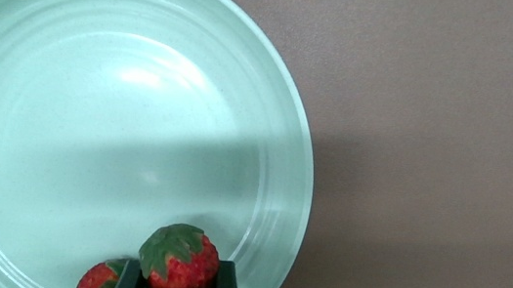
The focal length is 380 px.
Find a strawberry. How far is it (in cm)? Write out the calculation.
Location: (179, 260)
Opposite edges: (143, 277), (218, 257)
Size in the image = √((218 − 143)² + (277 − 257)²) = 78 px
True size ≈ 3.0 cm
Depth = focal length × true size ÷ size in the image = 380 × 3.0 ÷ 78 = 14.6 cm
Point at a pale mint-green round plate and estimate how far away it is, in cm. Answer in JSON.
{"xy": [93, 102], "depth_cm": 19.1}
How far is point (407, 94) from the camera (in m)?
0.182
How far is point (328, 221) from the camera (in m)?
0.191
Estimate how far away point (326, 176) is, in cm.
18.9
